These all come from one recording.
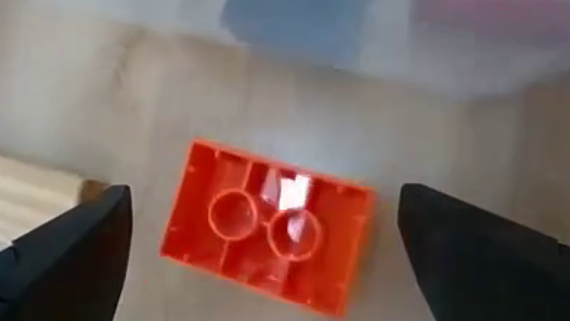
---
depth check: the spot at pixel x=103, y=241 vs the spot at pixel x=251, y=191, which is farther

The spot at pixel x=251, y=191

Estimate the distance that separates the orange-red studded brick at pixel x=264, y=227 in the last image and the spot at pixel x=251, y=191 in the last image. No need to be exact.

1 cm

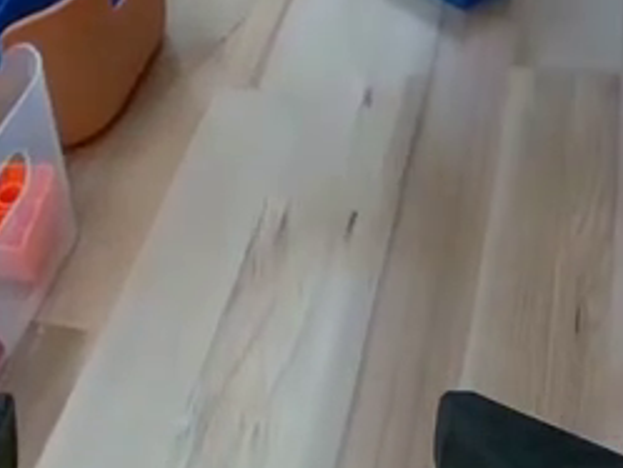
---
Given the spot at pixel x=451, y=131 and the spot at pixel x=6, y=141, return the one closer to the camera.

The spot at pixel x=6, y=141

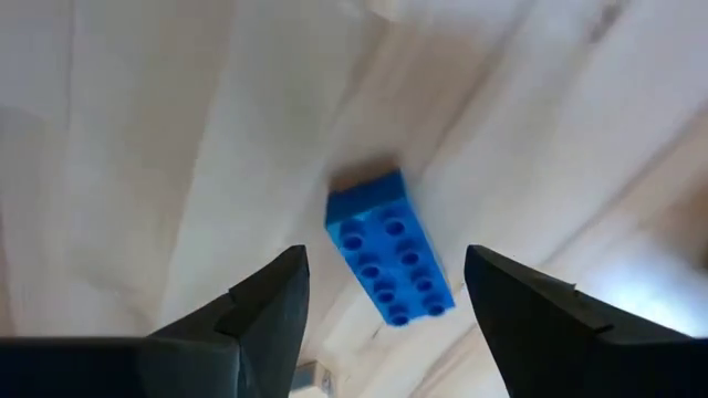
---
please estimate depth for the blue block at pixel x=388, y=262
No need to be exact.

14 cm

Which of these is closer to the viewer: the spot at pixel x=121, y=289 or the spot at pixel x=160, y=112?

The spot at pixel x=160, y=112

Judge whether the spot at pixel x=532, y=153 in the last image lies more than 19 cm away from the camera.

No

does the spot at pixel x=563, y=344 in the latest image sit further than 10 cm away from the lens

No

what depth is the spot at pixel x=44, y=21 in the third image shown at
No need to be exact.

11 cm

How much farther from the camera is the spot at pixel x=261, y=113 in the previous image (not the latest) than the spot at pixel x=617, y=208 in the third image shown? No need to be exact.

23 cm

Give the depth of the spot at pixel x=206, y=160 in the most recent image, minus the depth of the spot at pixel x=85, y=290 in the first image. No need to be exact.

6 cm

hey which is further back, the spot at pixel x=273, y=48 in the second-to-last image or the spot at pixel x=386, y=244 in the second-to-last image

The spot at pixel x=273, y=48 in the second-to-last image

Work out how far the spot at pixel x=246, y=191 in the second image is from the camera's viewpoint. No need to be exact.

35 cm

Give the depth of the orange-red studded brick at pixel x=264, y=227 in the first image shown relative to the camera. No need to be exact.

13 cm

